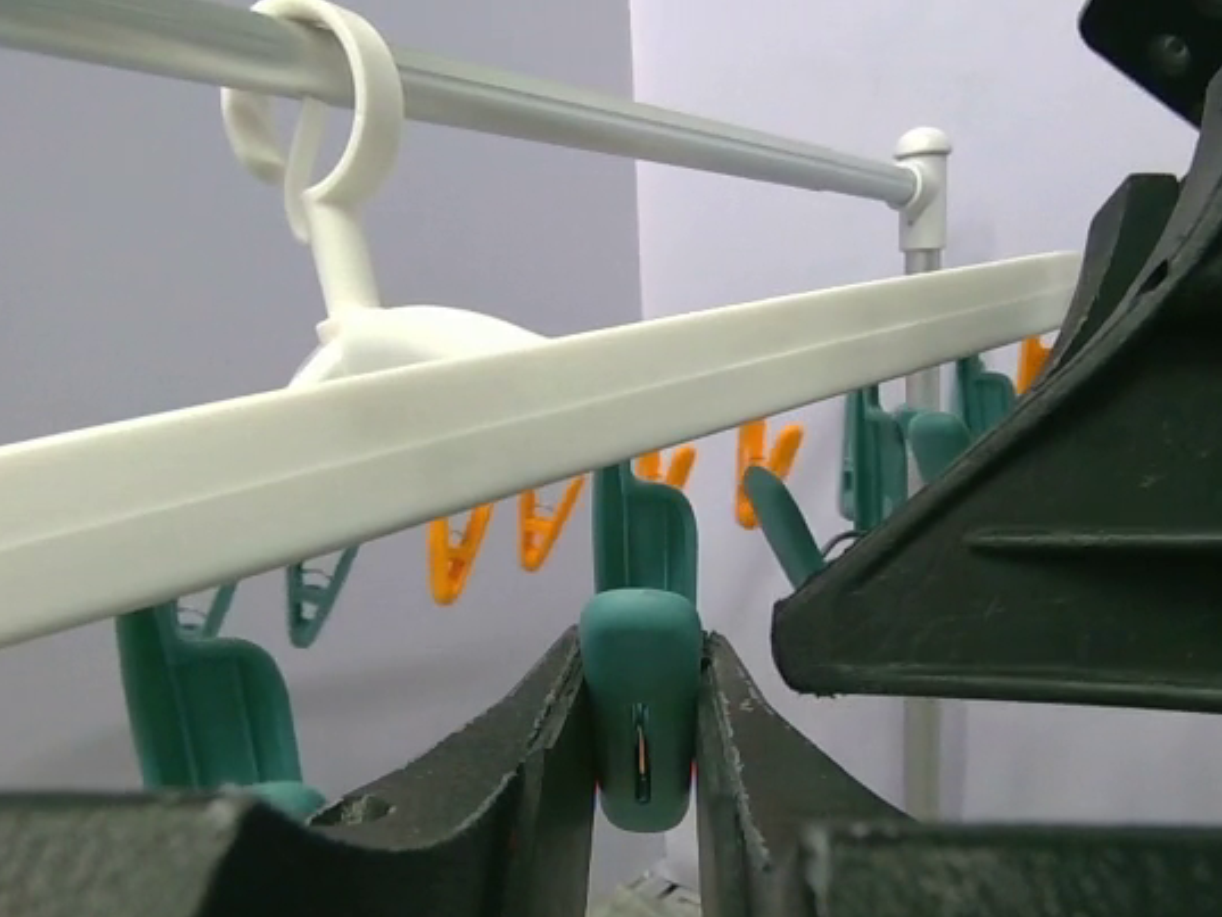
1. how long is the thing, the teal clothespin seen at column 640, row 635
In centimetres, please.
~5.1 centimetres
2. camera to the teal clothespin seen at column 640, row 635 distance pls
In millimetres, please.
~115 millimetres
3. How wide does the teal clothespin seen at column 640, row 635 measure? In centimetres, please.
~1.6 centimetres
